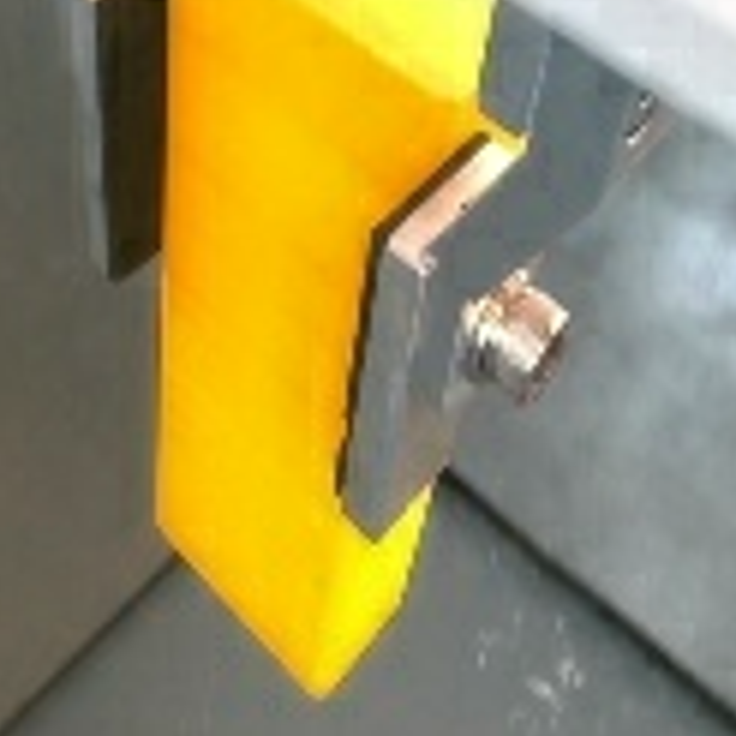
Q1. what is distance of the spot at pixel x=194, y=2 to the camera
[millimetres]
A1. Somewhere near 140 mm.

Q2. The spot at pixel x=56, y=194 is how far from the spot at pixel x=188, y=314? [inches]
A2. That's roughly 7.1 in.

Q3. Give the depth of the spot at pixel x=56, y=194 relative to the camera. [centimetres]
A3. I'd say 32.2 cm.

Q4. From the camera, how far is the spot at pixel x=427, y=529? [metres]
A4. It's roughly 0.406 m from the lens.

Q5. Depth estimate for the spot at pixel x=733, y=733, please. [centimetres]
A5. 38.6 cm from the camera.

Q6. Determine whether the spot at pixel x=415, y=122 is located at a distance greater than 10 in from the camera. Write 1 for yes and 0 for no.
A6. 0

